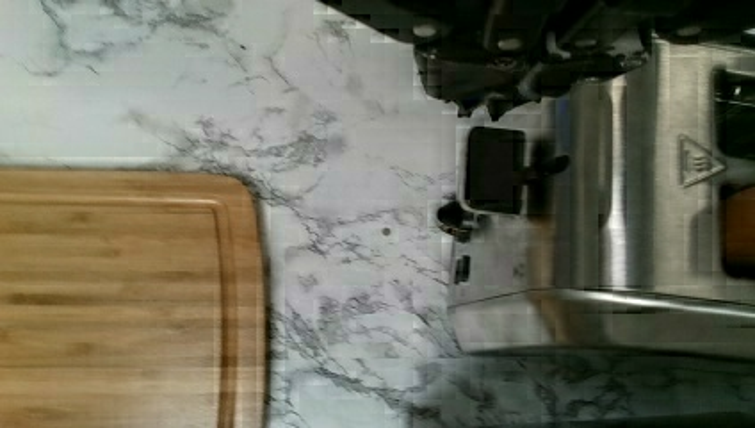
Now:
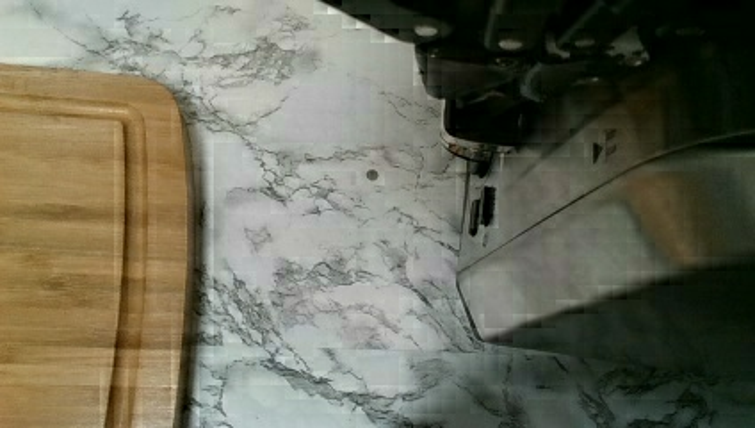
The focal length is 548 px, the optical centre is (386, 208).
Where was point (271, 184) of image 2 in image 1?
[314, 242]
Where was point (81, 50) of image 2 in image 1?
[172, 149]
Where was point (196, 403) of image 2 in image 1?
[273, 399]
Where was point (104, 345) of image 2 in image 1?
[213, 365]
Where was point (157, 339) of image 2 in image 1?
[247, 359]
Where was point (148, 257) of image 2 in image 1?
[238, 304]
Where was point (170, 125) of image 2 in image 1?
[245, 210]
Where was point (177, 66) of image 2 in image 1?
[243, 157]
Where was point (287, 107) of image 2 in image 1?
[322, 184]
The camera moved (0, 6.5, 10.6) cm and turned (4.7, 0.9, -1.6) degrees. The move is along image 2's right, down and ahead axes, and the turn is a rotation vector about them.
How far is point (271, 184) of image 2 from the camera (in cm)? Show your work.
Match in image 1: (314, 242)
Lens distortion: small
Corrected for the turn = (314, 242) rotated by (-4.7, -0.9, 1.6) degrees = (303, 285)
Disparity in y = 285 - 184 = 101 px
Pixels from centre = 285 - 208 = 77 px
Depth = (focal length · move down - pixels from centre · move ahead) / disparity = (548 · 6.5 - 77 · 10.6) / 101 = (3562 - 816.2) / 101 = 2745.8 / 101 = 27.2 cm
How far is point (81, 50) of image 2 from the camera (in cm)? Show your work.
Match in image 1: (172, 149)
Lens distortion: small
Corrected for the turn = (172, 149) rotated by (-4.7, -0.9, 1.6) degrees = (164, 188)
Disparity in y = 188 - 50 = 138 px
Pixels from centre = 188 - 208 = -20 px
Depth = (focal length · move down - pixels from centre · move ahead) / disparity = (548 · 6.5 - (-20) · 10.6) / 138 = (3562 - (-212)) / 138 = 3774 / 138 = 27.3 cm
